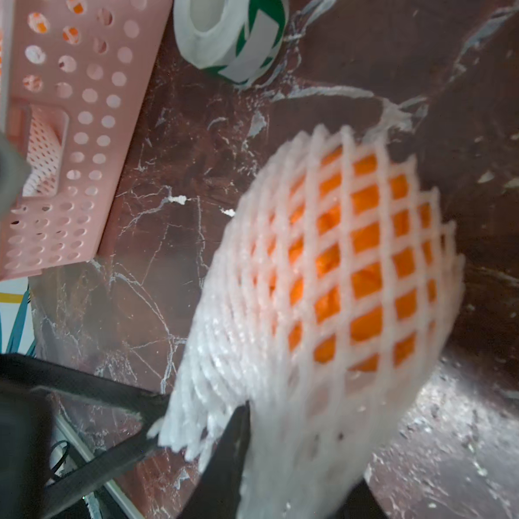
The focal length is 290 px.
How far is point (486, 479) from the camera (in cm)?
11.1
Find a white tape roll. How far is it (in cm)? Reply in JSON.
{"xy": [230, 33], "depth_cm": 12.9}
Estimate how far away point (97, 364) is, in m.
0.330
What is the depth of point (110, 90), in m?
0.194
